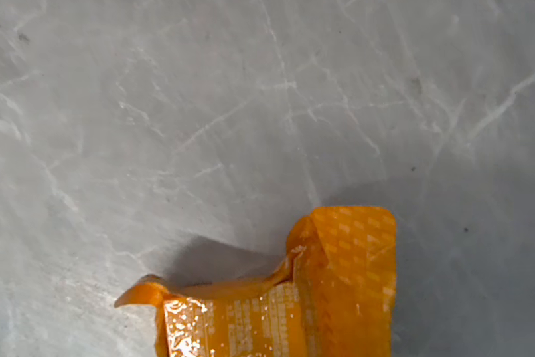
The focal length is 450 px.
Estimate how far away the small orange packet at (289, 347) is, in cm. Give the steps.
True size: about 6.7 cm
Edges: (157, 354), (390, 342)
Size in pixels = sqrt((390 - 157)^2 + (354 - 342)^2) = 233 px
Distance = focal length * true size / size in pixels = 450 * 6.7 / 233 = 12.9 cm
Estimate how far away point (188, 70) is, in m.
0.146
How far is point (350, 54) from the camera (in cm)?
14.0
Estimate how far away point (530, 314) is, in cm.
13.8
